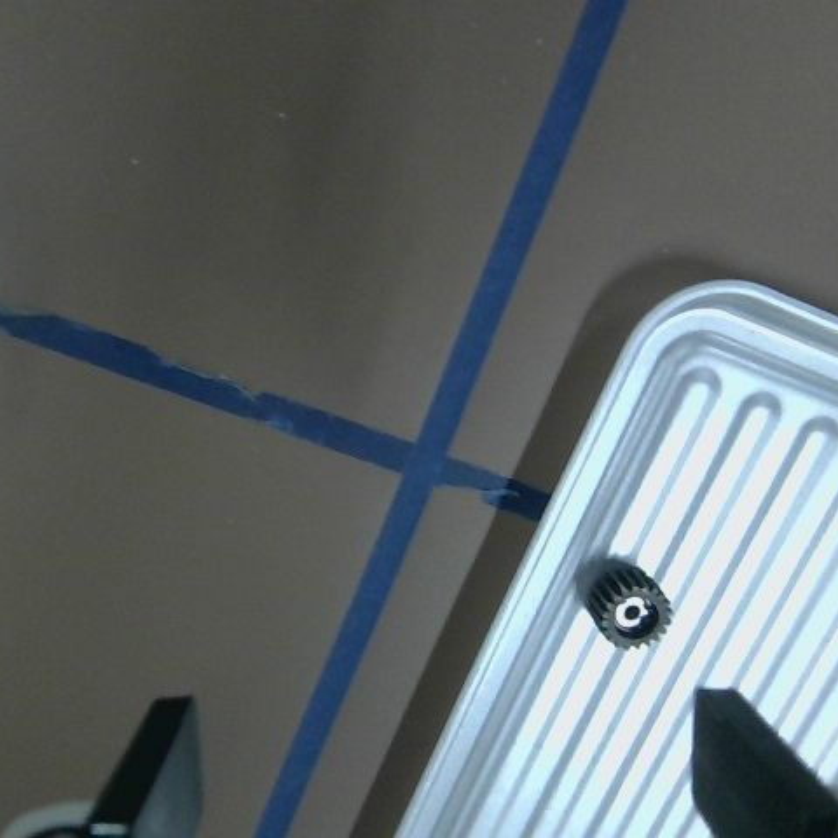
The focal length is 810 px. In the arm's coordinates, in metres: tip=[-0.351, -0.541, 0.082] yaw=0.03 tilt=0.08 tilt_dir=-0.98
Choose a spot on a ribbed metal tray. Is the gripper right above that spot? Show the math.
Ribbed metal tray: at (755, 458)
Going straight down, the gripper lands at: (409, 566)
Gap right in the picture ≈ 0.099 m
Gap up in the picture ≈ 0.030 m
Picture right, in the arm's axes = (cos(yaw), sin(yaw)) = (cos(0.03), sin(0.03)) = (1.000, 0.030)
Picture up, in the arm's axes = (-sin(yaw), cos(yaw)) = (-0.030, 1.000)
Move = gap right · picture right + gap up · picture up = 0.099 · (1.000, 0.030) + 0.030 · (-0.030, 1.000) = (0.098, 0.033) m
Target = tip + move = (-0.351, -0.541) + (0.098, 0.033) = (-0.253, -0.508) m
Distance to move = √(0.098² + 0.033²) = 0.103 m
Lined up (within 0.02 m)? 0.103 ≥ 0.02, so no
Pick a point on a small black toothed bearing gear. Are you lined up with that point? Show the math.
Small black toothed bearing gear: at (627, 603)
Going straight down, the gripper lands at: (409, 566)
Gap right in the picture ≈ 0.061 m
Gap up in the picture ≈ -0.009 m
Picture right, in the arm's axes = (cos(yaw), sin(yaw)) = (cos(0.03), sin(0.03)) = (1.000, 0.030)
Picture up, in the arm's axes = (-sin(yaw), cos(yaw)) = (-0.030, 1.000)
Move = gap right · picture right + gap up · picture up = 0.061 · (1.000, 0.030) + (-0.009) · (-0.030, 1.000) = (0.061, -0.007) m
Target = tip + move = (-0.351, -0.541) + (0.061, -0.007) = (-0.290, -0.548) m
Distance to move = √(0.061² + (-0.007)²) = 0.061 m
Lined up (within 0.02 m)? 0.061 ≥ 0.02, so no
